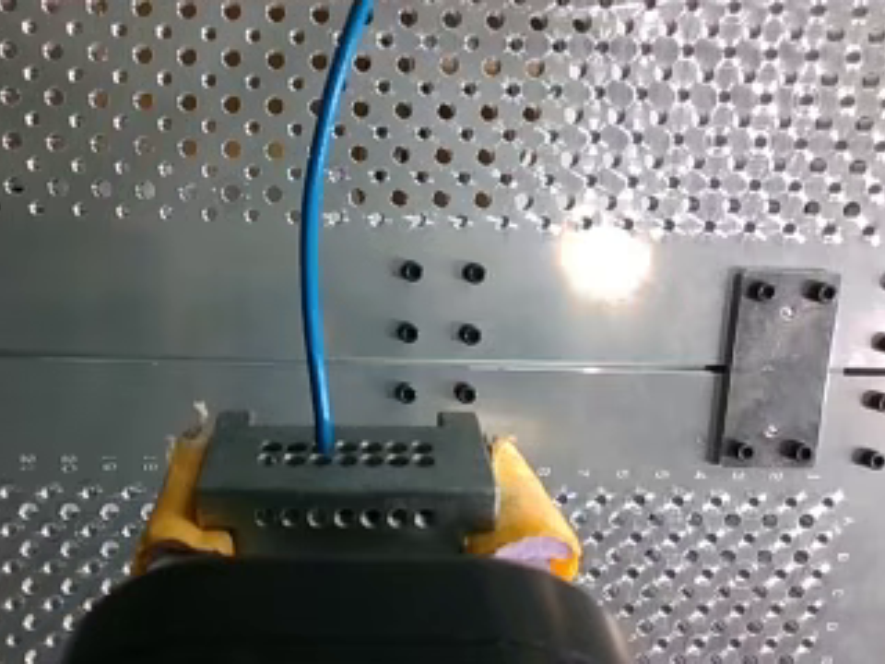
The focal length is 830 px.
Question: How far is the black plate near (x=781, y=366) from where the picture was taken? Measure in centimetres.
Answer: 41 centimetres.

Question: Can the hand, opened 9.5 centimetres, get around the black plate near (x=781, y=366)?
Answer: Yes.

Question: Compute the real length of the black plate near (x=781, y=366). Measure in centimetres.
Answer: 10 centimetres.

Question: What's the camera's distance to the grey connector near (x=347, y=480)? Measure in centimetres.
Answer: 11 centimetres.

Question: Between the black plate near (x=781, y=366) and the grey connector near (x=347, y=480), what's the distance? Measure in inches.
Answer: 15 inches.

